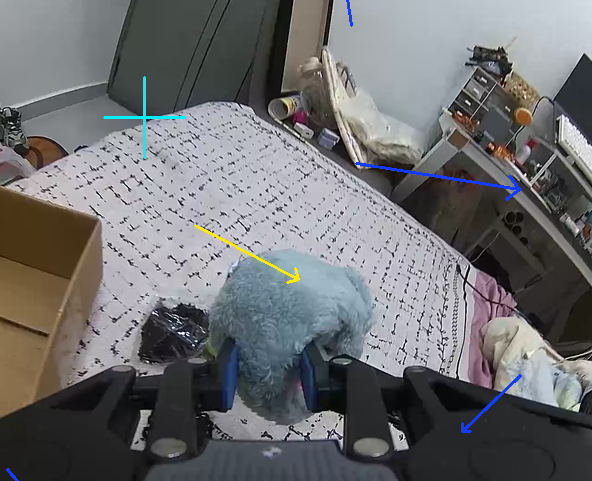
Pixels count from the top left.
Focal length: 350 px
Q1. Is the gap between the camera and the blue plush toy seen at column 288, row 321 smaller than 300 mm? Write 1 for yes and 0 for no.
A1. 1

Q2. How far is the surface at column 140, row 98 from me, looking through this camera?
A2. 1403 mm, roughly.

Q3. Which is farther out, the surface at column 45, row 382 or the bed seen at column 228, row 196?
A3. I'd go with the bed seen at column 228, row 196.

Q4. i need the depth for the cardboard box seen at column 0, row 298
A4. Roughly 231 mm from the viewpoint.

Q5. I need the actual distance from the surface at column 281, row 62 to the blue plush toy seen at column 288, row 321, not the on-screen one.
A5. 844 mm

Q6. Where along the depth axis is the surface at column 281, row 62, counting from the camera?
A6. Approximately 815 mm.

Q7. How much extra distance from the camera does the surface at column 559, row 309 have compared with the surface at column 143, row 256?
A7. Just about 743 mm.

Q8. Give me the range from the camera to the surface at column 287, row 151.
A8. 689 mm or so.

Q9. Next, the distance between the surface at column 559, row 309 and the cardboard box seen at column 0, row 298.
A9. They're about 1638 mm apart.

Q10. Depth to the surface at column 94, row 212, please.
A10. Looks like 366 mm.

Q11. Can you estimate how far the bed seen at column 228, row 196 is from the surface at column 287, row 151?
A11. Looks like 246 mm.

